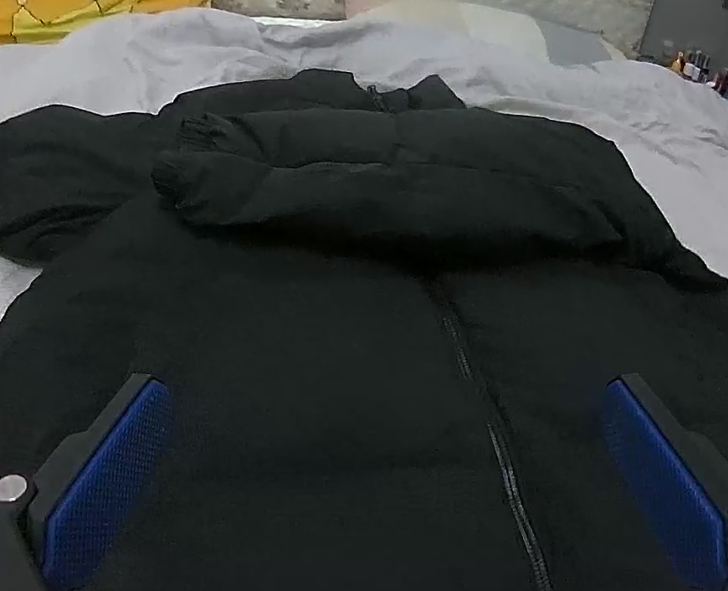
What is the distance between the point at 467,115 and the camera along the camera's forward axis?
439 mm

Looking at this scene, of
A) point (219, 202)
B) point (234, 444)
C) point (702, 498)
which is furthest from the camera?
point (219, 202)

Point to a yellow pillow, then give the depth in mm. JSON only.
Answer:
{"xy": [104, 0], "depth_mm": 850}

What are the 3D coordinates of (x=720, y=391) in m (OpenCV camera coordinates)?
(0.254, 0.078, 0.304)

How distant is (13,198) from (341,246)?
11.00 inches

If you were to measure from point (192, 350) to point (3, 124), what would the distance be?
0.35 m

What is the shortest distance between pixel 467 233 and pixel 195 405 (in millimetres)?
221

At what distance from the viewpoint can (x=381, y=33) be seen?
2.429 ft

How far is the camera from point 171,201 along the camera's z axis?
37.9cm

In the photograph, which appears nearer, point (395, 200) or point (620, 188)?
point (395, 200)

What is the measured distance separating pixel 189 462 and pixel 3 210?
0.28 meters

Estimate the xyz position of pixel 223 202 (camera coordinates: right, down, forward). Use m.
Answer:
(-0.100, -0.064, 0.349)

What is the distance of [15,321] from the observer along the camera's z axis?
274 millimetres

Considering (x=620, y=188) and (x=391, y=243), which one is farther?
(x=620, y=188)

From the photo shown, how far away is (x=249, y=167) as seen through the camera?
1.181ft

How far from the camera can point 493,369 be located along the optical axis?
299mm

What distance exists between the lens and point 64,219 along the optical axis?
0.35 meters

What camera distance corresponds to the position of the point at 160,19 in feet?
2.17

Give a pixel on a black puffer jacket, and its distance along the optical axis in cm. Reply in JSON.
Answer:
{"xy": [363, 335], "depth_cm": 31.3}
